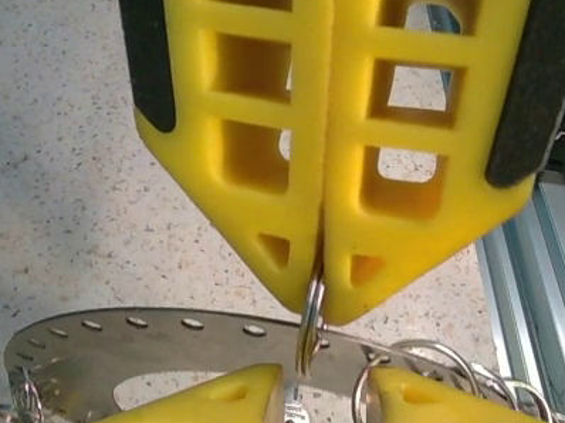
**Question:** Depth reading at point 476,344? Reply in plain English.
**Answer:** It's about 27 cm away.

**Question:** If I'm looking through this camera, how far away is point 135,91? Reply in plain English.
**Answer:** The depth is 7 cm.

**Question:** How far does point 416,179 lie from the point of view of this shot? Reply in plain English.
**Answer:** It's roughly 33 cm from the lens.

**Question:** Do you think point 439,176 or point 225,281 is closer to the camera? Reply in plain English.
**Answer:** Going with point 439,176.

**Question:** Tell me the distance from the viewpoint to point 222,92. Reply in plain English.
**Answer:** Roughly 7 cm.

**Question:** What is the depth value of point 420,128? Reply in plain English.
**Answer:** Maybe 6 cm.

